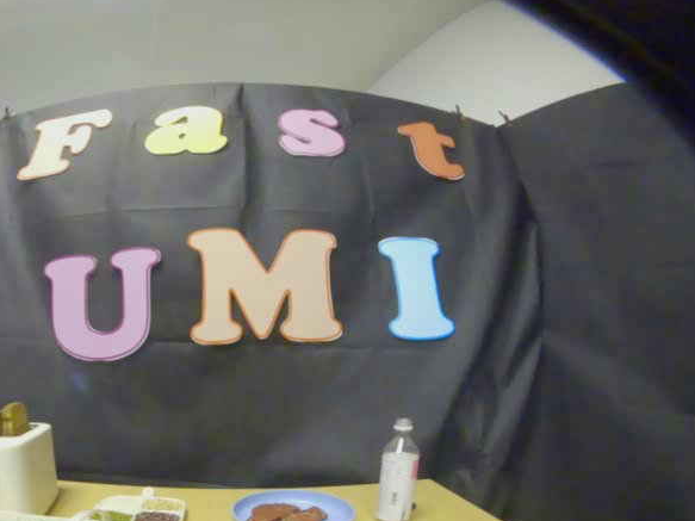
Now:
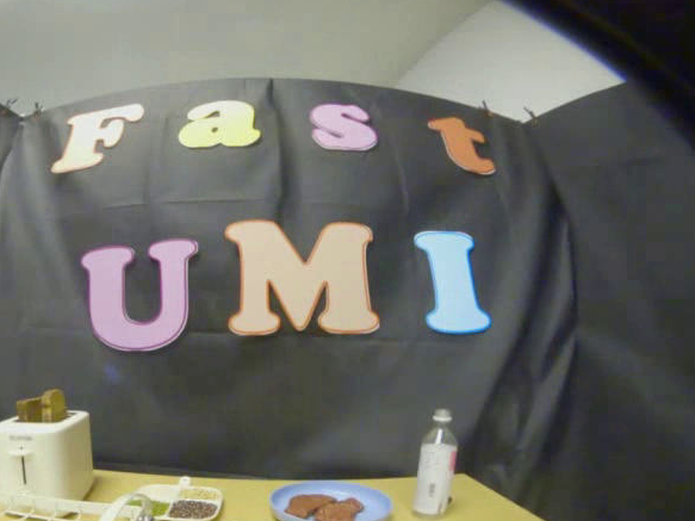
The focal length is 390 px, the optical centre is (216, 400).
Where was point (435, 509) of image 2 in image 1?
[398, 517]
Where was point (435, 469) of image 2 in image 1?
[397, 477]
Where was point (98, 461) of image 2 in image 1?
[62, 473]
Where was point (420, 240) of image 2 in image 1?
[384, 246]
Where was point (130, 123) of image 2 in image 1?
[98, 129]
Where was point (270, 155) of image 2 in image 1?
[235, 161]
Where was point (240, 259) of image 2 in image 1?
[202, 267]
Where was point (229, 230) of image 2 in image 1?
[192, 238]
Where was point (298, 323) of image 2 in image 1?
[260, 332]
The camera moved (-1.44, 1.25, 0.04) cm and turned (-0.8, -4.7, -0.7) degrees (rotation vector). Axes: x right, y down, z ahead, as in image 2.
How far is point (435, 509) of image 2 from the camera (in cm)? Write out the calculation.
Match in image 1: (398, 517)
Lens distortion: too large to triangulate
Estimated depth: about 55.9 cm
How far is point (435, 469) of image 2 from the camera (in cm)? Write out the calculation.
Match in image 1: (397, 477)
Lens distortion: too large to triangulate
Estimated depth: about 56.2 cm
